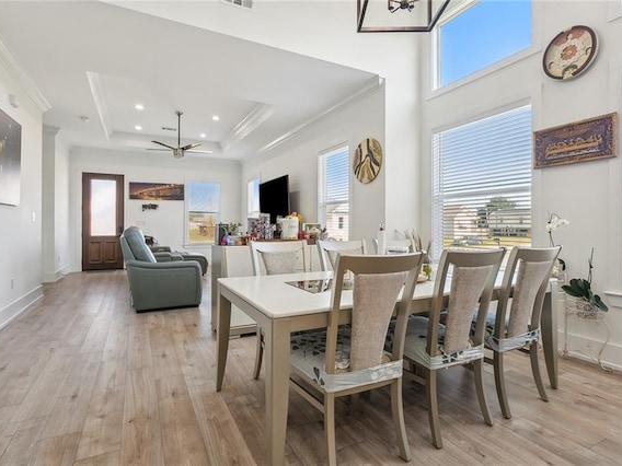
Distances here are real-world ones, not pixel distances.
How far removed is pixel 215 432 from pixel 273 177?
19.2ft

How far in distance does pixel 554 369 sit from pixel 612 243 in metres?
1.15

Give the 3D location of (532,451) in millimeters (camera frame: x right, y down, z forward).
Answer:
(1096, 1083, 1703)

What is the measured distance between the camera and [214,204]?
9.05 meters

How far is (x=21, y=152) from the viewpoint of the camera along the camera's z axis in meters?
3.95

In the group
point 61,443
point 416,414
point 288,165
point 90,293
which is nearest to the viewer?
point 61,443

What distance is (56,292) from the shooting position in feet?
17.2

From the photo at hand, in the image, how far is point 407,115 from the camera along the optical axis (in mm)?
4262

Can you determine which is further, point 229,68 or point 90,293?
point 90,293

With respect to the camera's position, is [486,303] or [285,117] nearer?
[486,303]

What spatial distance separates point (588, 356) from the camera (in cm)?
285

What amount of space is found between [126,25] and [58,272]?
5538 millimetres

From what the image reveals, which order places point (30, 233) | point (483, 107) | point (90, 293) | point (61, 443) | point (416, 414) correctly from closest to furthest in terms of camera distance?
point (61, 443) → point (416, 414) → point (483, 107) → point (30, 233) → point (90, 293)

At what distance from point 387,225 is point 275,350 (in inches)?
116

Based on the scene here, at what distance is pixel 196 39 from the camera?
3.19 meters

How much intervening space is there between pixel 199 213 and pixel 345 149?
5318 mm

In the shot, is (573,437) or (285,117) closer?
(573,437)

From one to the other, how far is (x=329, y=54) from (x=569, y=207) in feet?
9.04

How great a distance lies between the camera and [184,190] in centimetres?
869

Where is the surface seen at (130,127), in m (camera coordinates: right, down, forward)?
(-3.85, -2.25, 7.04)

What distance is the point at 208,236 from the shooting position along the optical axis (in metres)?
9.04

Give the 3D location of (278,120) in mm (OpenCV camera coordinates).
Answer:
(-556, -1908, 5700)

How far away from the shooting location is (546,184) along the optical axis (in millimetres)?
3103
